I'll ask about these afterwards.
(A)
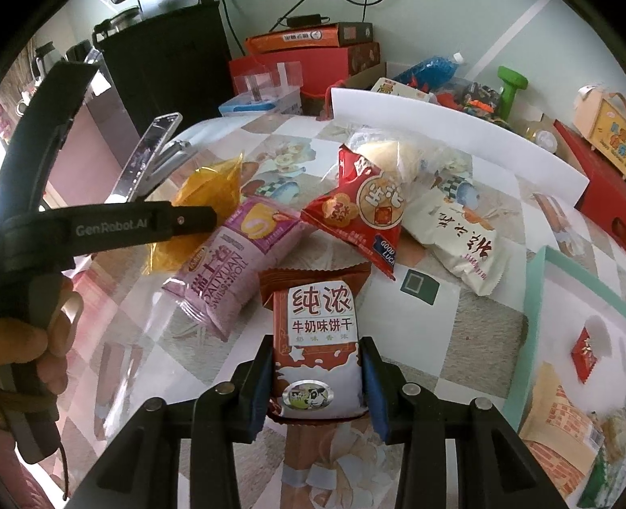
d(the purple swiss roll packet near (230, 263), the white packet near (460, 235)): 0.155 m.
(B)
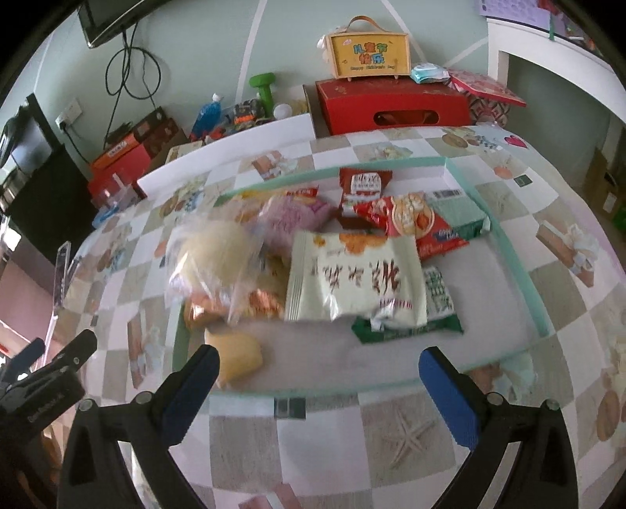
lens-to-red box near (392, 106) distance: 0.389 m.
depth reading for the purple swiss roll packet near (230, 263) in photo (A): 0.141 m.
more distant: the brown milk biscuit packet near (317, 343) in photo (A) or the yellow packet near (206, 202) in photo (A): The yellow packet.
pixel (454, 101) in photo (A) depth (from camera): 0.343 m.
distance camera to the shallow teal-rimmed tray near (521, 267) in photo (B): 0.148 m.
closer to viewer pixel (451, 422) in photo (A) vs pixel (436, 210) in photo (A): Pixel (451, 422) in photo (A).
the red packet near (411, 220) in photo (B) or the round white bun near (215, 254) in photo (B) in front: The round white bun.
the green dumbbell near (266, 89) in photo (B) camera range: 0.498 m.
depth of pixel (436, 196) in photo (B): 0.203 m.
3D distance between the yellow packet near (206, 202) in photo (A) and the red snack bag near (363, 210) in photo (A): 0.108 m.
